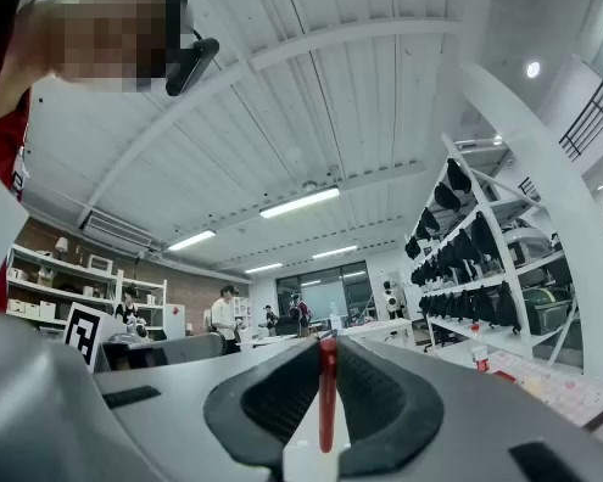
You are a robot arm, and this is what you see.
The Euclidean distance from pixel <453, 101> to the marker at pixel <328, 397> measures 2.67 m.
For pixel <271, 155> versus the marker at pixel <328, 397>, the deeper object is pixel <271, 155>.
The segment joining pixel <271, 155> and pixel <288, 128> has a length of 0.45 m.
The real-world distance between pixel <350, 267> and pixel <342, 155> is approximately 3.45 m.
From the viewpoint of this photo, pixel <453, 101> is 1.34 m away.
The estimated depth of pixel <375, 122> from the camera is 1.82 m.
Of the two, pixel <350, 267> and pixel <342, 155>, the farther is pixel <350, 267>.
